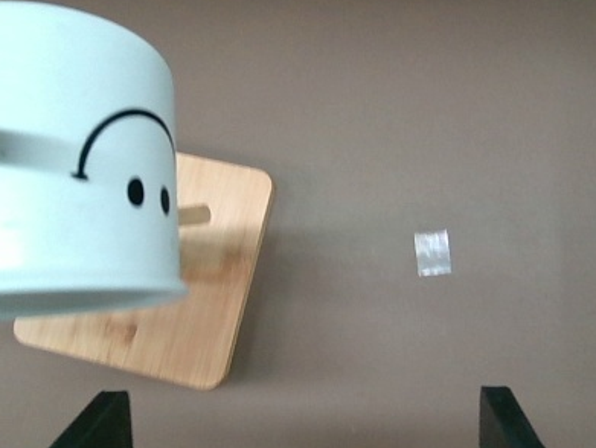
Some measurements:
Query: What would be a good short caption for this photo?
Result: Upside-down smiley mug by a wooden stand
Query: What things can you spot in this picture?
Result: There's a white cup with a smiley face, a wooden stand with a peg, a small shiny square, and two dark gripper fingertips on a brownish surface.
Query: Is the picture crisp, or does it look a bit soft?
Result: A bit soft and slightly blurry
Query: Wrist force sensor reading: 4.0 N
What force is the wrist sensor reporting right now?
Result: 4.0 N
Query: Tell me the distance from the viewpoint to the spot at pixel (98, 336).
Result: 17.2 inches
Query: What's the range from the camera to the cup seen at (23, 172)?
Result: 6.3 inches
